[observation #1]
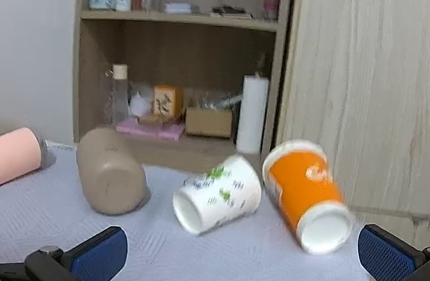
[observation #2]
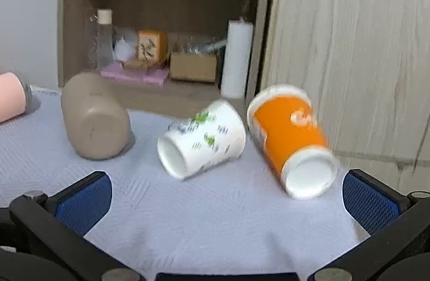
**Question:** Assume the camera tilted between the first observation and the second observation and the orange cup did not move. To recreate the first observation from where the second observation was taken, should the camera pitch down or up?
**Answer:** up

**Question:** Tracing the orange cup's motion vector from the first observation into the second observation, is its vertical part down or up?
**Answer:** up

